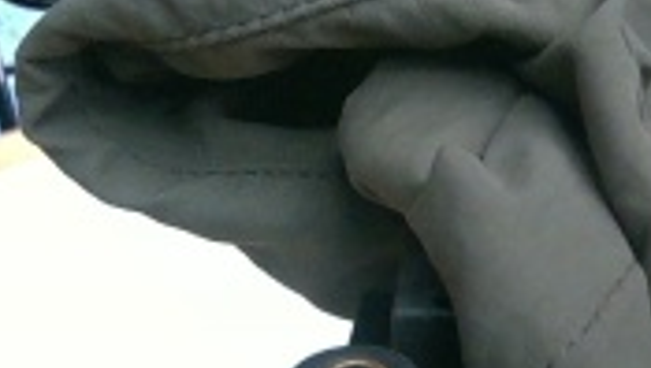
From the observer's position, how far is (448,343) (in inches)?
3.24

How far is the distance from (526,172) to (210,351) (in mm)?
272

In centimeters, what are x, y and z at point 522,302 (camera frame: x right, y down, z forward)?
(1.9, 1.1, 7.5)

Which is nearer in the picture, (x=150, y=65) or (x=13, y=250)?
(x=150, y=65)

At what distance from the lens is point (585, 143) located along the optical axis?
0.087 m

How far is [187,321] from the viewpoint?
34.7 centimetres

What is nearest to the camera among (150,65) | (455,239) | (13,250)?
(455,239)

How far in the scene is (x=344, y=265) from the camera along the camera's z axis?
100 mm

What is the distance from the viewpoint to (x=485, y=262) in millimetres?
78

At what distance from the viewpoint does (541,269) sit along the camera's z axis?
76 mm

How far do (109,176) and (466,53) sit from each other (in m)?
0.045

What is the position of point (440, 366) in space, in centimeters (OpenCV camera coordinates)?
(1.2, 1.9, 8.3)

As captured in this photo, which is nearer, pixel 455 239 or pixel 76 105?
pixel 455 239

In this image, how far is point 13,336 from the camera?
30.3cm

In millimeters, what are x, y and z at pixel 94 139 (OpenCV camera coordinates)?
(-27, -5, 105)

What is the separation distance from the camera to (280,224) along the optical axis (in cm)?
10.0

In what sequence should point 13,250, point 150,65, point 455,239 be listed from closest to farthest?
point 455,239, point 150,65, point 13,250

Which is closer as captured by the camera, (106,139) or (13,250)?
(106,139)

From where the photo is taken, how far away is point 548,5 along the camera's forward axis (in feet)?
0.294

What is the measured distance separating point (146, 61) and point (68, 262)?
219 mm

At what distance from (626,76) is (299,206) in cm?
4.2

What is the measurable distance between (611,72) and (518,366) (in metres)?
0.034

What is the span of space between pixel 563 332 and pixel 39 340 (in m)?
0.273
